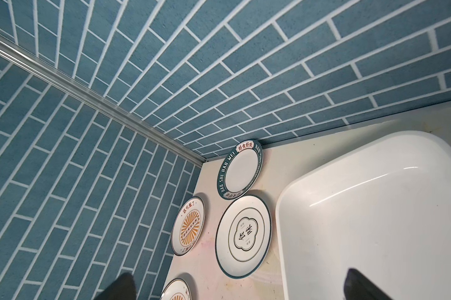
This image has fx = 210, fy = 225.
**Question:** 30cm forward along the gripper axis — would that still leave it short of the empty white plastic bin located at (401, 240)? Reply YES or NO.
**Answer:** NO

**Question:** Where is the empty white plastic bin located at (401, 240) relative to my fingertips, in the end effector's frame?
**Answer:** right: 0.231m, down: 0.136m, forward: 0.151m

